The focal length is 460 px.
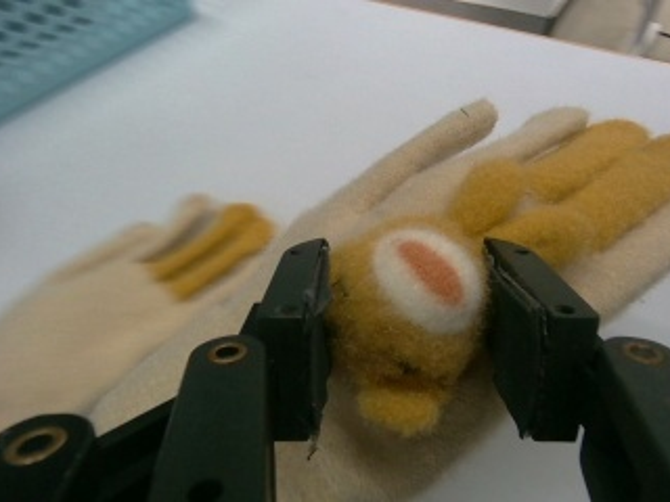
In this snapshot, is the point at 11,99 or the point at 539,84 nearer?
the point at 539,84

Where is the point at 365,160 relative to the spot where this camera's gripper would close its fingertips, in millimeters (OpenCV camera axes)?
(3, -64, 177)

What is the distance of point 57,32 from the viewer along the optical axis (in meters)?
0.369

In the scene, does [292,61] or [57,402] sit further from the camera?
[292,61]

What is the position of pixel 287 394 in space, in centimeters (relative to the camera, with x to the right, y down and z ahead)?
(-0.7, 2.3, 7.3)

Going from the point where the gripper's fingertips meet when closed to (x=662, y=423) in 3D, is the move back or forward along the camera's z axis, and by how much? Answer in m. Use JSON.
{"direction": "back", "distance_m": 0.061}

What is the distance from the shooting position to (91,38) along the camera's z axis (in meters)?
0.389

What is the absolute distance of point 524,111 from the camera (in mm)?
296

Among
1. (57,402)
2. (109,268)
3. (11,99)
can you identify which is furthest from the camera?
(11,99)

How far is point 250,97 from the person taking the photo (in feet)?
1.139

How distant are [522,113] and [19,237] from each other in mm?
324

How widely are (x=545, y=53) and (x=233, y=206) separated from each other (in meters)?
0.263

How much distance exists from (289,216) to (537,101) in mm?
187

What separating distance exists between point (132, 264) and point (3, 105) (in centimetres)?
21.5

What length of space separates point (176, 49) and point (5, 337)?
0.278 meters

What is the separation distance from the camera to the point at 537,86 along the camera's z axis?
312 millimetres

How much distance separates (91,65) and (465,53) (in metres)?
0.314

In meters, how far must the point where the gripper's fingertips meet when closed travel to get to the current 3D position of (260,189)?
0.188

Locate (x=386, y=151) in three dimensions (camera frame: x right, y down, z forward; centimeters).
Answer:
(3.4, -6.4, 29.1)

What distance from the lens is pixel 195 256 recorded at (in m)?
0.251

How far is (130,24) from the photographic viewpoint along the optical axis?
1.334 feet

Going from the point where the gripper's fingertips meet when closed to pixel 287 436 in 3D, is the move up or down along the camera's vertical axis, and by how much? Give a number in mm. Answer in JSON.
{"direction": "down", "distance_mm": 23}

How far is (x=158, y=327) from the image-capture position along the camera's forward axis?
229 millimetres

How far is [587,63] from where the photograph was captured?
0.323 m

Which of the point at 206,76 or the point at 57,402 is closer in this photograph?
the point at 57,402

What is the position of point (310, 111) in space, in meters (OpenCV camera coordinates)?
(-0.017, -0.100, 0.328)

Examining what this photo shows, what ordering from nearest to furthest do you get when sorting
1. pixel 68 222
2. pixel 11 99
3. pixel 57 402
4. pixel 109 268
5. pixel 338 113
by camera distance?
1. pixel 57 402
2. pixel 109 268
3. pixel 68 222
4. pixel 338 113
5. pixel 11 99
